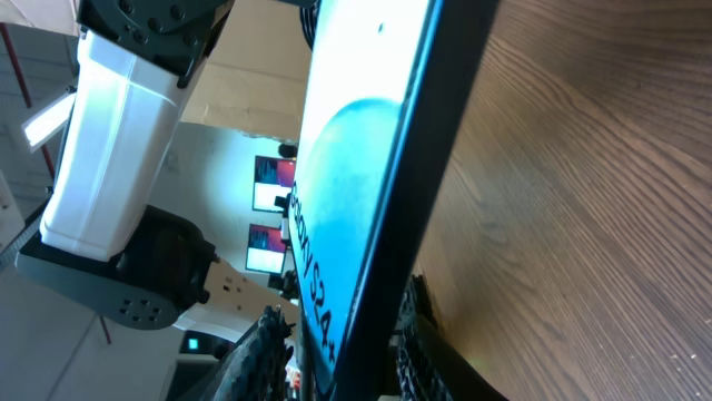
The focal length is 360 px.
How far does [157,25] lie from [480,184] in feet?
1.20

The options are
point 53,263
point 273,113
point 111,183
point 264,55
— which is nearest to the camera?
point 111,183

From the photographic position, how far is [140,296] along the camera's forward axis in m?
0.29

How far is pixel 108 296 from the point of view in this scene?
11.41 inches

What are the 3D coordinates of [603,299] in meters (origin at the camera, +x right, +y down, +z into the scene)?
(0.180, 0.072, 0.257)

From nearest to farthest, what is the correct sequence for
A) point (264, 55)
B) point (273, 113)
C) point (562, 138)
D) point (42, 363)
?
1. point (562, 138)
2. point (264, 55)
3. point (273, 113)
4. point (42, 363)

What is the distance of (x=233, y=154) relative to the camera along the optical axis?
331.1cm

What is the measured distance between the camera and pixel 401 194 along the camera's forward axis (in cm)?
4.8

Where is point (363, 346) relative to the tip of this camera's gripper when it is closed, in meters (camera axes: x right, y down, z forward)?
(0.002, -0.011, -0.037)

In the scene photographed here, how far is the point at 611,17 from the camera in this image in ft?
0.93

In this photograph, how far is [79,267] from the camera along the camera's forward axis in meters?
0.27

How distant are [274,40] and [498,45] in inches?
19.08

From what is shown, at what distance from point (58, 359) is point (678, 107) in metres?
4.05

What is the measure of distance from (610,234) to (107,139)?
1.138 ft

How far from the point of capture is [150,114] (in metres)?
0.22

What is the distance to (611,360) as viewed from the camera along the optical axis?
0.803ft

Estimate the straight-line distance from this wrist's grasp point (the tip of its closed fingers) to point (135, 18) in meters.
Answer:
0.19

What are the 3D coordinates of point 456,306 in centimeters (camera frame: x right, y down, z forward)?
(13.0, 13.5, 45.0)

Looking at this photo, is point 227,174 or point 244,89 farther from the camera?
point 227,174

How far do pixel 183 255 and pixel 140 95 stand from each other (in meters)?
0.17

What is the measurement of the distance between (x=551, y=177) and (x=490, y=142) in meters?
0.12

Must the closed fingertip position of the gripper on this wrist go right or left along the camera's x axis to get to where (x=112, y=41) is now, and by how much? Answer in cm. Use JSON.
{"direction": "left", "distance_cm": 12.6}

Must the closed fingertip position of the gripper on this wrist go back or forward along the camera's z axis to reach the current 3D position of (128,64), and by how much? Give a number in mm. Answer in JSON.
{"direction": "forward", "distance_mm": 100}

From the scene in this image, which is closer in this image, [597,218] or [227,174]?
[597,218]

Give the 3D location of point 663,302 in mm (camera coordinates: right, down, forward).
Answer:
(190, 63, 218)

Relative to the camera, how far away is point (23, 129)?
2224 mm
